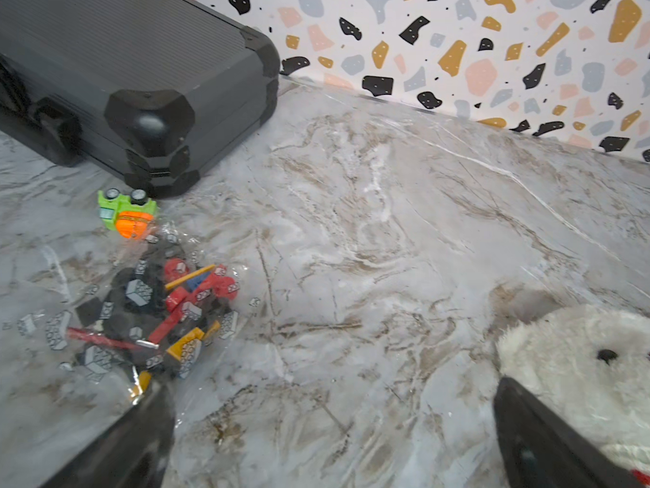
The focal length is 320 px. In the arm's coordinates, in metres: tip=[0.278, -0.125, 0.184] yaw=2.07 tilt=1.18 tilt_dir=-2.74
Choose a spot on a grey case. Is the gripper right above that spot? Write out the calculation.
Grey case: pixel (77, 42)
Going straight down, the gripper lands at: (268, 470)
Error right in the picture ≈ -0.218 m
Error up in the picture ≈ 0.286 m
Picture right, in the arm's axes = (cos(yaw), sin(yaw)) = (cos(2.07), sin(2.07)) = (-0.479, 0.878)
Picture up, in the arm's axes = (-sin(yaw), cos(yaw)) = (-0.878, -0.479)
Move = error right × picture right + error up × picture up = -0.218 × (-0.479, 0.878) + 0.286 × (-0.878, -0.479) = (-0.147, -0.328) m
Target = tip + move = (0.278, -0.125) + (-0.147, -0.328) = (0.131, -0.453) m
Length of the move = √((-0.147)² + (-0.328)²) = 0.359 m
Lined up (within 0.02 m)? 0.359 ≥ 0.02, so no
